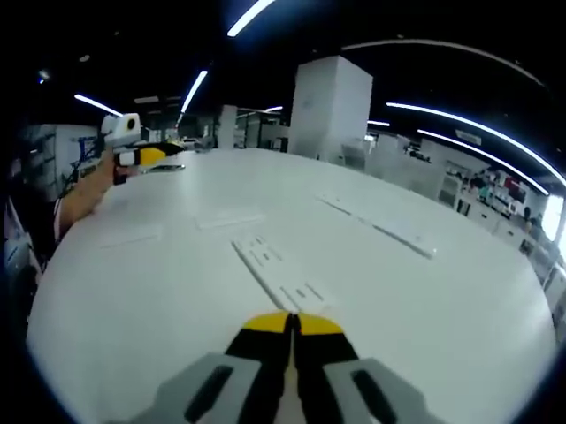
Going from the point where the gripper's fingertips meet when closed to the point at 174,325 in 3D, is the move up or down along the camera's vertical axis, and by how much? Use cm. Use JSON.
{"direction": "down", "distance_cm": 2.0}

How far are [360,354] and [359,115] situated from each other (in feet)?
11.333

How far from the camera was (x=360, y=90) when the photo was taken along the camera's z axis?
242.9cm

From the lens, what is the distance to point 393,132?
14.632 ft

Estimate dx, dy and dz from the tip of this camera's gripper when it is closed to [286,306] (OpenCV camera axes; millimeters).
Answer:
(-14, 12, 14)

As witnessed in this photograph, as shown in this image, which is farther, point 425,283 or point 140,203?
point 140,203

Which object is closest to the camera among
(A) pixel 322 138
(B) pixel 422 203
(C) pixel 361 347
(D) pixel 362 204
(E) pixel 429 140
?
(C) pixel 361 347

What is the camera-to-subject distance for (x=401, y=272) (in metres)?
0.197

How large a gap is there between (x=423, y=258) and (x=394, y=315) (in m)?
0.148

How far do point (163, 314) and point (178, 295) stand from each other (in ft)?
0.078

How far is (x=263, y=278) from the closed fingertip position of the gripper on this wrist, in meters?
0.055

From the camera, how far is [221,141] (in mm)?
4979

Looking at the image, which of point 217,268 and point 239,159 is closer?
point 217,268

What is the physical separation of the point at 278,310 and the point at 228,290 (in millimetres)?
47

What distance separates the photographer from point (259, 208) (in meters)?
0.326

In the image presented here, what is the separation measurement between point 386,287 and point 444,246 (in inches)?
8.91

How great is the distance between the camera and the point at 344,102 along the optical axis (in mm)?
2394

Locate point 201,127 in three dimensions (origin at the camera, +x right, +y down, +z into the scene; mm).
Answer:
(-2904, -3176, 4950)

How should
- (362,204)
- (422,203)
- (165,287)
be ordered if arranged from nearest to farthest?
(165,287) < (362,204) < (422,203)

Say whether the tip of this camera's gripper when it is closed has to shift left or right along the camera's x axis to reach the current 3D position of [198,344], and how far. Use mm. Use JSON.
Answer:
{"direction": "left", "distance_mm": 74}

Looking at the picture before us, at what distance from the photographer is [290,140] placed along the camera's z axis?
3198mm

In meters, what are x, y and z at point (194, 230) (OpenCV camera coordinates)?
(-0.131, 0.007, 0.230)

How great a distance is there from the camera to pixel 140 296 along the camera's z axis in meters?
0.116

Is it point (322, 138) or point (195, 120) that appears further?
point (195, 120)

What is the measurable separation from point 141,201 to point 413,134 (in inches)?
237.93

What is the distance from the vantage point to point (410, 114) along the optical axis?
12.261 feet

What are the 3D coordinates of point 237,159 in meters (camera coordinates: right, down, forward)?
(-0.275, -0.341, 0.898)
